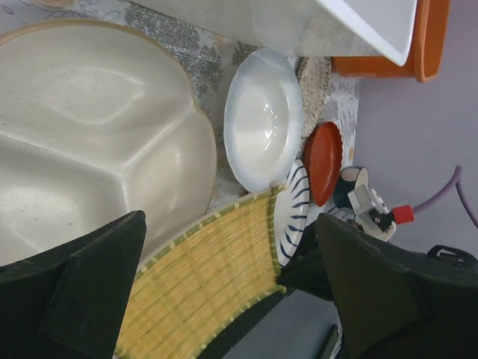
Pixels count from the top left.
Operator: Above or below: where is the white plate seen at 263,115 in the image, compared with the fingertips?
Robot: above
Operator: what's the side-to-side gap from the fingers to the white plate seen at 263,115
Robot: 42mm right
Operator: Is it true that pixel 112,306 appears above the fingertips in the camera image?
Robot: no
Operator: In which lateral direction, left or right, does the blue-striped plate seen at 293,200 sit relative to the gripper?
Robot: right
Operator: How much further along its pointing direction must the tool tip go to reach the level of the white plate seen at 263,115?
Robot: 252mm
